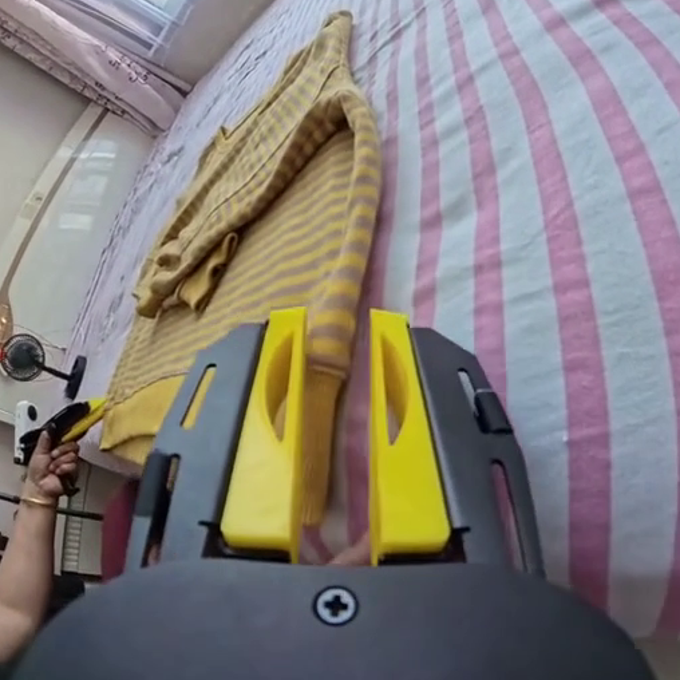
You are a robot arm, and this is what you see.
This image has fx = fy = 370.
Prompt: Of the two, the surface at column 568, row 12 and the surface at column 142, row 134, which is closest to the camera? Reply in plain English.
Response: In this photo, of the surface at column 568, row 12 and the surface at column 142, row 134, the one closer to the camera is the surface at column 568, row 12.

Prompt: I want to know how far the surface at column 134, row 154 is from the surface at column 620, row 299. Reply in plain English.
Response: distance from the surface at column 134, row 154 to the surface at column 620, row 299 is roughly 281.2 cm

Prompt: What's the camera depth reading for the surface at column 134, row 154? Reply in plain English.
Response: From the lens, the surface at column 134, row 154 is about 214.3 cm away.

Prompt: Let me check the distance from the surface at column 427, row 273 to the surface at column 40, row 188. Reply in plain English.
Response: Between the surface at column 427, row 273 and the surface at column 40, row 188, the distance is 256.9 cm.

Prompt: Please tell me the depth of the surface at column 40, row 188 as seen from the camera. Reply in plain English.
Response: The z-distance from the camera to the surface at column 40, row 188 is 173.4 cm.

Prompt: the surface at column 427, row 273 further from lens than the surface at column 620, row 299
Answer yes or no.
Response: yes

